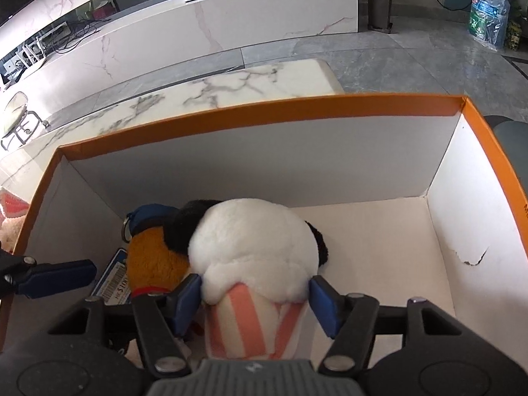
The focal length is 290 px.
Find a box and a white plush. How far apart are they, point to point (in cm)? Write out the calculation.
Box: pixel (413, 194), depth ≈ 22.2 cm
White plush: pixel (255, 242), depth ≈ 13.0 cm
Difference across the image ≈ 13.9 cm
Depth difference = 22.2 − 13.0 = 9.2 cm
Straight-line distance = √(difference across the image² + depth difference²) = √(13.9² + 9.2²) = 16.7 cm
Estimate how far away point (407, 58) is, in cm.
103.8
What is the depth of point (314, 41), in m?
1.189
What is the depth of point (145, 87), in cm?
121.4
